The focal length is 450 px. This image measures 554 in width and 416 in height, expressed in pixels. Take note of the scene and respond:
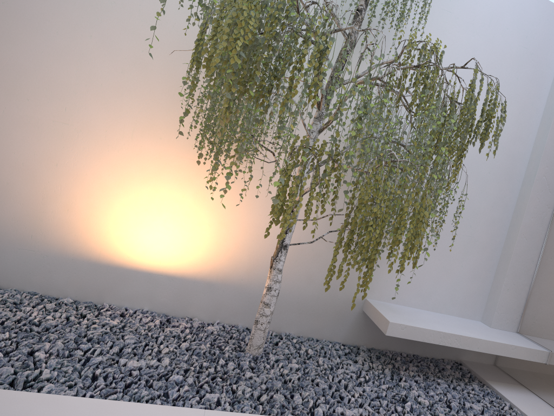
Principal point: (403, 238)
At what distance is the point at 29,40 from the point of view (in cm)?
291

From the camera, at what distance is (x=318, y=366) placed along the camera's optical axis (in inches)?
127

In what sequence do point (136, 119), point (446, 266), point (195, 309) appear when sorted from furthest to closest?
point (446, 266) > point (195, 309) > point (136, 119)

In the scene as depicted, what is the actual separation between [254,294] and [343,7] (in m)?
2.32

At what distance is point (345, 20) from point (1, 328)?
2.96 meters

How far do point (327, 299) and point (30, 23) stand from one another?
2.73 metres

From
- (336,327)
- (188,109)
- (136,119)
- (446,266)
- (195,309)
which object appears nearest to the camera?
(188,109)

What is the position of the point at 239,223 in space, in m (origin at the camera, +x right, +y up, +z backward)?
(-1.27, 0.11, -3.47)

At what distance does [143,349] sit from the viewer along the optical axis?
269 centimetres

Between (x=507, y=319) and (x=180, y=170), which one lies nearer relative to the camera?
(x=180, y=170)

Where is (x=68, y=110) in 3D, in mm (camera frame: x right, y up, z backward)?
(-2257, 854, -3027)

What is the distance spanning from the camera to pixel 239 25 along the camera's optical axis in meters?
1.83

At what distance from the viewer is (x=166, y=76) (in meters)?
3.19

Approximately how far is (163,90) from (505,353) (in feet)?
10.6

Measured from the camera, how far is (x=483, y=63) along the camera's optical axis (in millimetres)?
3974

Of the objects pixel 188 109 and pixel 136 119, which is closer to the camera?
pixel 188 109

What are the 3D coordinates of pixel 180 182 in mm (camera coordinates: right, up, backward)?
(-1639, 410, -3302)

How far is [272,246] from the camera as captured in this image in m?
3.57

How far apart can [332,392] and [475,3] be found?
10.8ft

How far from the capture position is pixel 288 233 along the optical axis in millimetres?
3064

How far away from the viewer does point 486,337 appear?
11.9 feet

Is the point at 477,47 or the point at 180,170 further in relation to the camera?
the point at 477,47

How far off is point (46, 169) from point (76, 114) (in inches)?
16.4
